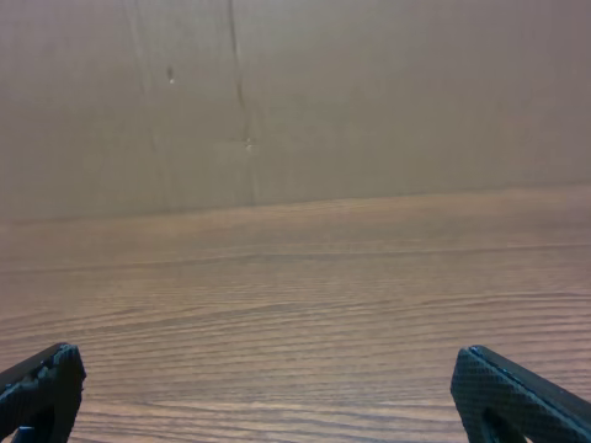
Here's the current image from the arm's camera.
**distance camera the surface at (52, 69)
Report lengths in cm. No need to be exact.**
About 57 centimeters

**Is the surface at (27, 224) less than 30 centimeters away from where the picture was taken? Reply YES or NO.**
NO

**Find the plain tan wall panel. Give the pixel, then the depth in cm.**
(394, 100), 58 centimeters

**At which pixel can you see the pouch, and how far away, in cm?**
Not in this picture

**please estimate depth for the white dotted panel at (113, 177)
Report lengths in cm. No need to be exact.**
White dotted panel not found

